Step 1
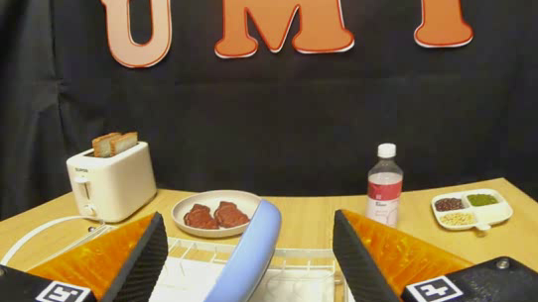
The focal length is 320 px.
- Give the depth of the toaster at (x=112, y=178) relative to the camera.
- I'd estimate 23 inches.
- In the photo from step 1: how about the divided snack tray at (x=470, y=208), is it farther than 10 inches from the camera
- yes
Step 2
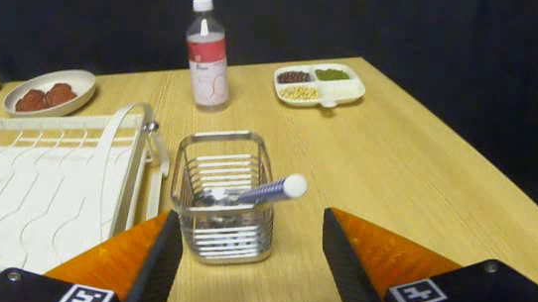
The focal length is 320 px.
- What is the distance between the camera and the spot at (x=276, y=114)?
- I'd estimate 19 inches.
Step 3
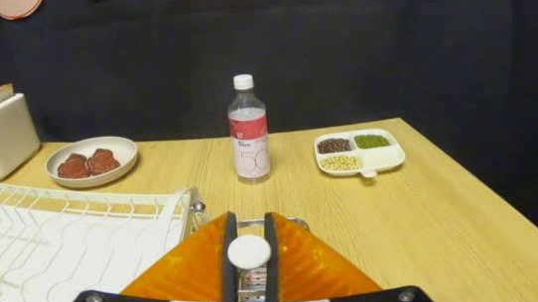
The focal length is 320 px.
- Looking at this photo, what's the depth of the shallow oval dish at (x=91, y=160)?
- The depth is 23 inches.
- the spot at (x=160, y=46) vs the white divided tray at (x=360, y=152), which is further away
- It would be the spot at (x=160, y=46).
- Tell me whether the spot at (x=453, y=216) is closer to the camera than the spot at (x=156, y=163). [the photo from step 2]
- yes
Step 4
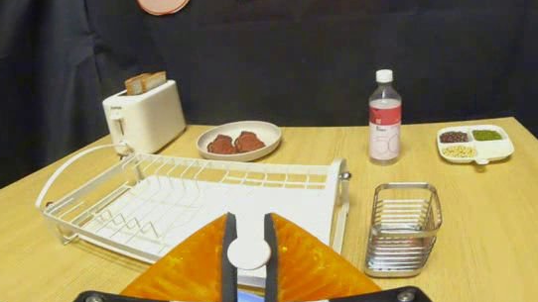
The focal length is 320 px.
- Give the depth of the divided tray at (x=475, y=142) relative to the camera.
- I'd say 22 inches.
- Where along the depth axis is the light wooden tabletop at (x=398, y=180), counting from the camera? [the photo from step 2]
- 14 inches from the camera.
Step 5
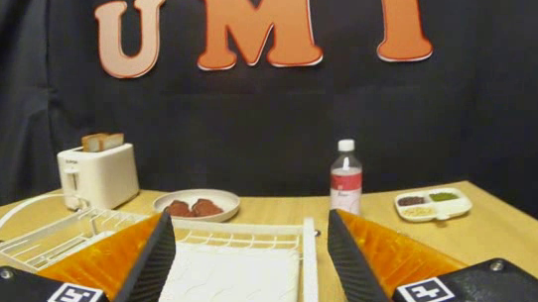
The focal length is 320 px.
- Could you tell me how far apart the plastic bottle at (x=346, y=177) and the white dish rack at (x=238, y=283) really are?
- About 11 inches, straight-line.
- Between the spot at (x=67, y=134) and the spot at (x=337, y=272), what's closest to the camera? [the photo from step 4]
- The spot at (x=337, y=272), I think.
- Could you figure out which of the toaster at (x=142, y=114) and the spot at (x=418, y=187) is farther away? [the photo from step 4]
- That would be the toaster at (x=142, y=114).
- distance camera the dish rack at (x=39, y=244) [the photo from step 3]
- Looks like 14 inches.
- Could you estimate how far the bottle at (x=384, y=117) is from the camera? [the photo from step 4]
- Close to 21 inches.
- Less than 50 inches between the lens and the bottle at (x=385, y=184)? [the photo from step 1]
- yes
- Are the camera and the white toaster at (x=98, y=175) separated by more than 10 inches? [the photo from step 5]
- yes
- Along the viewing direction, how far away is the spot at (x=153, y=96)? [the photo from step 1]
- Estimated at 34 inches.
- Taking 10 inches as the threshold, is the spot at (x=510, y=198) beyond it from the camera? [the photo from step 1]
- yes
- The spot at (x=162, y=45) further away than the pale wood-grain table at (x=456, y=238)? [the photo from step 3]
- yes
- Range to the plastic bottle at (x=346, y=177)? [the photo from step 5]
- Roughly 22 inches.
